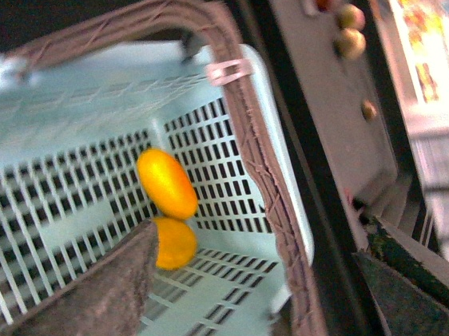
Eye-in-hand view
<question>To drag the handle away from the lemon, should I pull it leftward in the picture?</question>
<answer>No</answer>
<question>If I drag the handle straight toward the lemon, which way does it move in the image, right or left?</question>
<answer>Left</answer>
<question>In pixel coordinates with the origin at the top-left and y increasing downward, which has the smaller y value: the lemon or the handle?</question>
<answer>The handle</answer>
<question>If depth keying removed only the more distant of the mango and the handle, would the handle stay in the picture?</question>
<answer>Yes</answer>
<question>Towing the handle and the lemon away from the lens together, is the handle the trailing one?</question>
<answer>Yes</answer>
